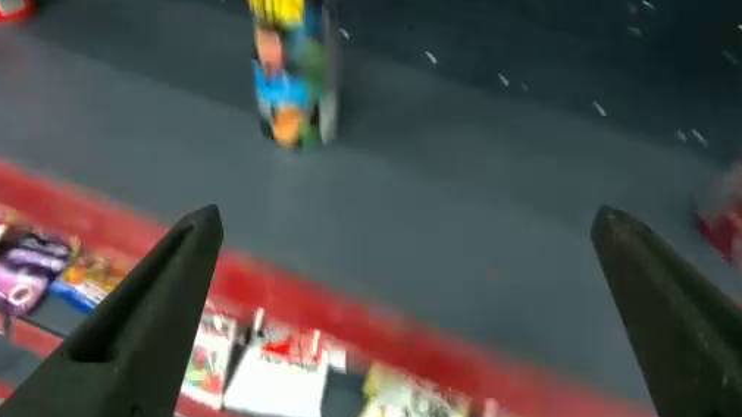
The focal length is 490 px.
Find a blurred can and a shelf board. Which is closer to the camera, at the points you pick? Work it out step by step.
Blurred can: pixel (291, 63), depth ≈ 32.7 cm
Shelf board: pixel (488, 226), depth ≈ 37.1 cm
Compare the depths: 32.7 < 37.1
Closer: blurred can
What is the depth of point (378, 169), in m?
0.400
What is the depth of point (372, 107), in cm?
44.9
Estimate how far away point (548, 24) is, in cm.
44.2
